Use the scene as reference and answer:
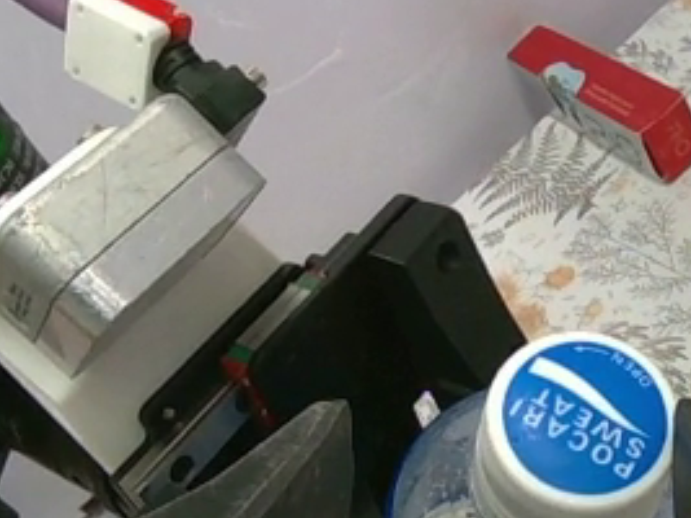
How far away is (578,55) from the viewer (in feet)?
2.385

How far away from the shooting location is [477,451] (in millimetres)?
152

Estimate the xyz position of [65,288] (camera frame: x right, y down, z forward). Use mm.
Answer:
(-43, 5, 170)

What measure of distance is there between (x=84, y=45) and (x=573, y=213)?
0.534 m

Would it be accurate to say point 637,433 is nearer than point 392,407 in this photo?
Yes

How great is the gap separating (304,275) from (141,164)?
6.4cm

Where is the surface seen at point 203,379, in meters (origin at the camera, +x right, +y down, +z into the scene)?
(-0.029, 0.026, 0.222)

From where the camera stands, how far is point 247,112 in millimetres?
199

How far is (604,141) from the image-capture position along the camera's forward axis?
70.9 cm

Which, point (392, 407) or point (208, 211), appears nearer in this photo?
point (208, 211)

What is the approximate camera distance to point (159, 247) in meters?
0.175

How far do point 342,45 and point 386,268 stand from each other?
1.789 feet

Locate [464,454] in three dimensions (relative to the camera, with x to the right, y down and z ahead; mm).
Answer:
(23, 37, 190)

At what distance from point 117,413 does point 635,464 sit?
0.110m

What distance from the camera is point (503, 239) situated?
0.728 meters

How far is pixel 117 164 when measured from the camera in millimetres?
178

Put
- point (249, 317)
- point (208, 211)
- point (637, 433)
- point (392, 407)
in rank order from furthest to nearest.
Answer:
point (392, 407) > point (249, 317) > point (208, 211) > point (637, 433)

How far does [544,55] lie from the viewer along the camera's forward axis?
29.65 inches

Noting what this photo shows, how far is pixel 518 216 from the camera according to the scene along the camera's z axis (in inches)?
28.84

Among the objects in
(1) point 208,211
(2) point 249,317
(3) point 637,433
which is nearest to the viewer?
(3) point 637,433

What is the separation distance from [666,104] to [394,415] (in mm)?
451

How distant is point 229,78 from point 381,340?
2.94 inches
